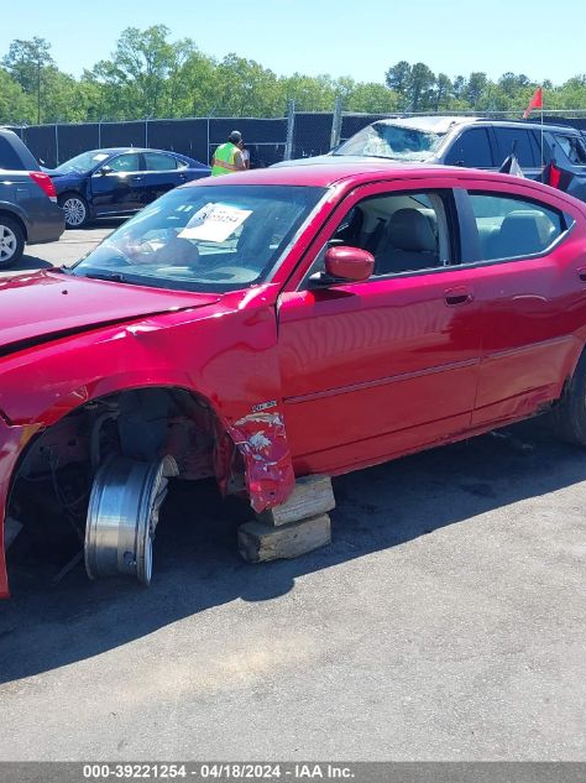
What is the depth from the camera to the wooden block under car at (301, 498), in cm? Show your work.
Opposite edges: (257, 515), (334, 493)
Real size across the view ≈ 36.0 cm
Size in pixels = sqrt((334 - 257)^2 + (515 - 493)^2) = 80 px
Focal length ≈ 840 px
Depth = focal length * real size / size in pixels = 840 * 36.0 / 80 = 378.0 cm
